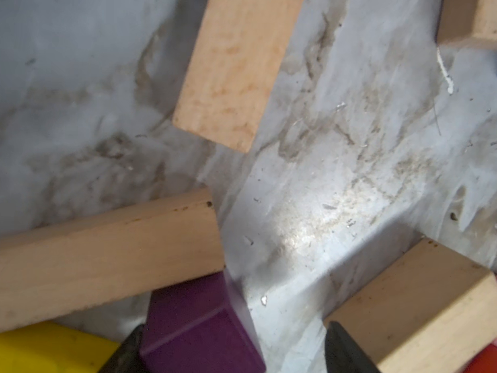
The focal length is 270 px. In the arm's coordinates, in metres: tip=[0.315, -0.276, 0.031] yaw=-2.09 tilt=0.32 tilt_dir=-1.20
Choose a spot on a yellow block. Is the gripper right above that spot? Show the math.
Yellow block: pixel (27, 367)
Going straight down, the gripper lands at: (241, 335)
Gap right in the image ≈ -0.067 m
Gap up in the image ≈ 0.001 m
Image right, in the arm's axes = (cos(yaw), sin(yaw)) = (cos(-2.09), sin(-2.09)) = (-0.496, -0.868)
Image up, in the arm's axes = (-sin(yaw), cos(yaw)) = (0.868, -0.496)
Move = gap right × image right + gap up × image up = -0.067 × (-0.496, -0.868) + 0.001 × (0.868, -0.496) = (0.034, 0.058) m
New position = tip + move = (0.315, -0.276) + (0.034, 0.058) = (0.349, -0.218) m
Distance to move = √(0.034² + 0.058²) = 0.067 m
Lined up (within 0.02 m)? 0.067 ≥ 0.02, so no
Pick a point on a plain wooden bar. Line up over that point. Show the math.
Plain wooden bar: pixel (92, 259)
Going straight down, the gripper lands at: (241, 335)
Gap right in the image ≈ -0.044 m
Gap up in the image ≈ 0.033 m
Image right, in the arm's axes = (cos(yaw), sin(yaw)) = (cos(-2.09), sin(-2.09)) = (-0.496, -0.868)
Image up, in the arm's axes = (-sin(yaw), cos(yaw)) = (0.868, -0.496)
Move = gap right × image right + gap up × image up = -0.044 × (-0.496, -0.868) + 0.033 × (0.868, -0.496) = (0.050, 0.022) m
New position = tip + move = (0.315, -0.276) + (0.050, 0.022) = (0.365, -0.254) m
Distance to move = √(0.050² + 0.022²) = 0.055 m
Already lined up (within 0.02 m)? 0.055 ≥ 0.02, so no
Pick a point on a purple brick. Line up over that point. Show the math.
Purple brick: pixel (202, 343)
Going straight down, the gripper lands at: (241, 335)
Gap right in the image ≈ -0.014 m
Gap up in the image ≈ 0.013 m, after correcting for the viewing angle (in raw pixels, the point is below the landing spot)
Image right, in the arm's axes = (cos(yaw), sin(yaw)) = (cos(-2.09), sin(-2.09)) = (-0.496, -0.868)
Image up, in the arm's axes = (-sin(yaw), cos(yaw)) = (0.868, -0.496)
Move = gap right × image right + gap up × image up = -0.014 × (-0.496, -0.868) + 0.013 × (0.868, -0.496) = (0.018, 0.006) m
New position = tip + move = (0.315, -0.276) + (0.018, 0.006) = (0.333, -0.270) m
Distance to move = √(0.018² + 0.006²) = 0.019 m
Already lined up (within 0.02 m)? 0.019 < 0.02, so yes
